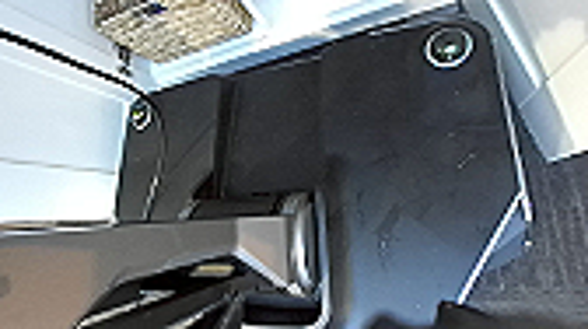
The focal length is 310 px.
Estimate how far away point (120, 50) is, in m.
0.793
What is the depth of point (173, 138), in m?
0.572
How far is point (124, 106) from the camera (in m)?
0.774
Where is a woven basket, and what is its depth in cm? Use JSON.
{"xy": [169, 22], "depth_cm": 68.6}
